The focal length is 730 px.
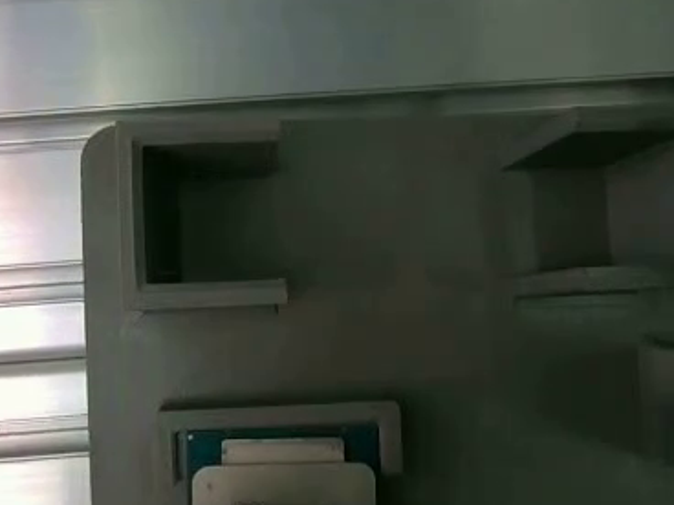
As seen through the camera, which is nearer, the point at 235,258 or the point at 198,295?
the point at 198,295

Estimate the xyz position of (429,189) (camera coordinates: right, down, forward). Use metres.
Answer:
(0.023, -0.016, 0.190)

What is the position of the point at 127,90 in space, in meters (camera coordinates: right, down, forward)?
(-0.055, -0.043, 0.187)

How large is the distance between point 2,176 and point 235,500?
101 millimetres

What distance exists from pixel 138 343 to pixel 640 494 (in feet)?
0.440

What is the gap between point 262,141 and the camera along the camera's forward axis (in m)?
0.149

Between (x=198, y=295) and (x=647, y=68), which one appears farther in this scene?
(x=647, y=68)

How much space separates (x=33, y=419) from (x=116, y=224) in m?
0.055

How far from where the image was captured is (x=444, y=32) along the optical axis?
201mm

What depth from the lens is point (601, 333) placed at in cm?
19.5

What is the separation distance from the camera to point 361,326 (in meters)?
0.185

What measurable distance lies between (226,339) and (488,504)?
7.9 centimetres

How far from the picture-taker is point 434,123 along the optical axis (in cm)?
19.2

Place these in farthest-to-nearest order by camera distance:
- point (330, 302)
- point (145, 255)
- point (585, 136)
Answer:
point (330, 302) → point (585, 136) → point (145, 255)

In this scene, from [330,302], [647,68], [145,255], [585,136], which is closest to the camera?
[145,255]

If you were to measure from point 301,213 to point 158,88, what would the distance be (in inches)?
1.98

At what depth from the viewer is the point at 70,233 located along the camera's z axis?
18.1 centimetres

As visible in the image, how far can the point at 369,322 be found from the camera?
185 millimetres

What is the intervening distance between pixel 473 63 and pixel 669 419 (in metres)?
0.104

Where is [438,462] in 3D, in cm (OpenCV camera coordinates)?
(2.5, 5.3, 18.6)

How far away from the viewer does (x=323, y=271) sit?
0.605 feet

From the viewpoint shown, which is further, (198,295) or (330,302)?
(330,302)

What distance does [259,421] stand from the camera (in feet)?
0.553
